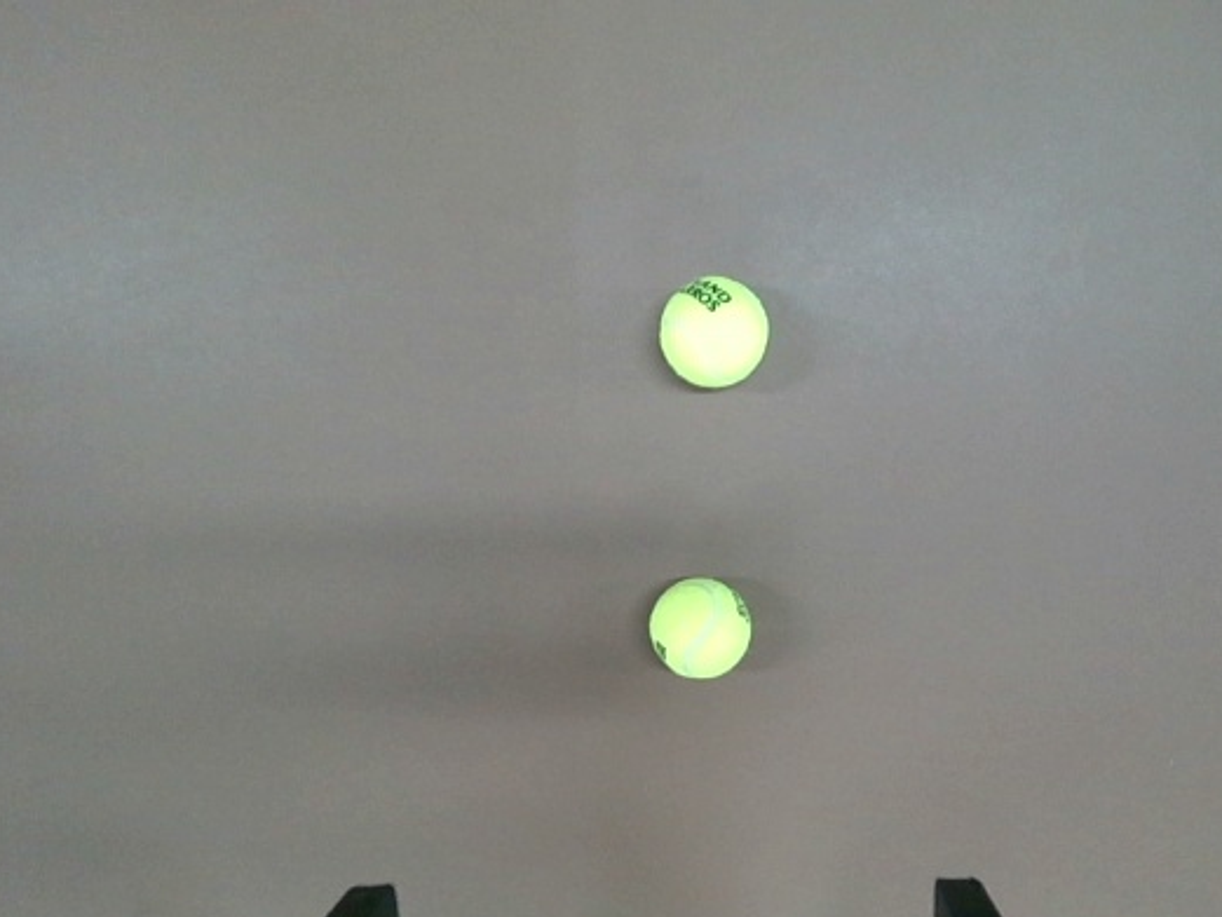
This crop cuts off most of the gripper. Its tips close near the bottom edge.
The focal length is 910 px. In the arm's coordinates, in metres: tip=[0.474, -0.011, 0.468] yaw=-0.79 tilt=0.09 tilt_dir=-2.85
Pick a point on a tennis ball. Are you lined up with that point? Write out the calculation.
Tennis ball: at (700, 622)
Spot straight below the gripper: (735, 517)
Error right in the image ≈ -0.023 m
Error up in the image ≈ -0.062 m
Image right, in the arm's axes = (cos(yaw), sin(yaw)) = (cos(-0.79), sin(-0.79)) = (0.704, -0.710)
Image up, in the arm's axes = (-sin(yaw), cos(yaw)) = (0.710, 0.704)
Move = error right × image right + error up × image up = -0.023 × (0.704, -0.710) + (-0.062) × (0.710, 0.704) = (-0.060, -0.027) m
New position = tip + move = (0.474, -0.011) + (-0.060, -0.027) = (0.414, -0.038) m
Length of the move = √((-0.060)² + (-0.027)²) = 0.066 m
Lined up (within 0.02 m)? 0.066 ≥ 0.02, so no
